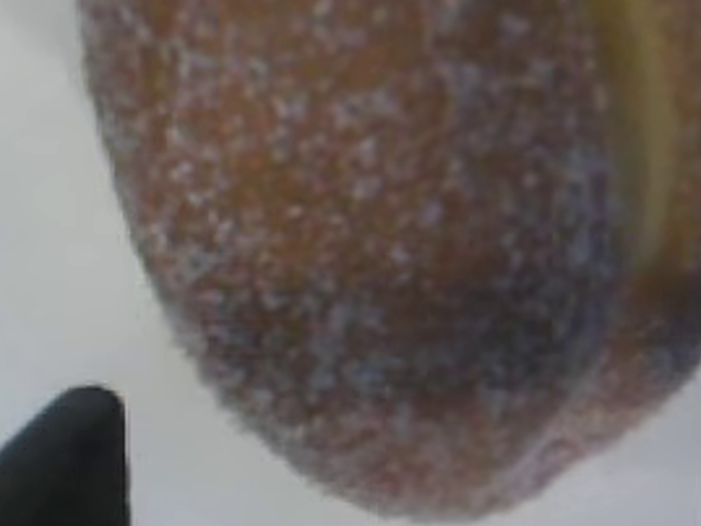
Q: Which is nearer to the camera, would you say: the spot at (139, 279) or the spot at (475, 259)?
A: In the comparison between the spot at (139, 279) and the spot at (475, 259), the closer to the camera is the spot at (475, 259).
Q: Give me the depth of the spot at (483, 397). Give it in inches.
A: Looking through the camera, the spot at (483, 397) is about 4.4 inches away.
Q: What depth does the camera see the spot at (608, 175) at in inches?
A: Looking through the camera, the spot at (608, 175) is about 4.2 inches away.
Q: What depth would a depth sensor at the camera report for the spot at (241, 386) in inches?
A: The spot at (241, 386) is at a depth of 4.6 inches.
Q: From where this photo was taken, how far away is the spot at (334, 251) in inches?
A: The depth of the spot at (334, 251) is 4.1 inches.
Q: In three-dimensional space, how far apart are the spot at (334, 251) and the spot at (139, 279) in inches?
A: Going straight from the spot at (334, 251) to the spot at (139, 279) covers 2.9 inches.
